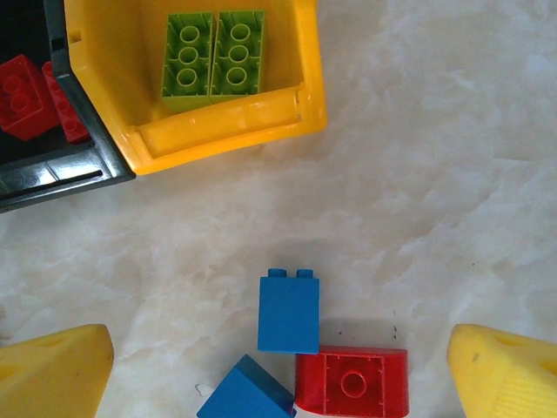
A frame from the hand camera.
the upright blue lego seen at (x=288, y=313) width (real): 32 mm.
true distance the tilted blue lego seen at (x=248, y=394) to the red lego seen at (x=352, y=383): 56 mm.
the tilted blue lego seen at (x=248, y=394) distance to camera: 174 mm.
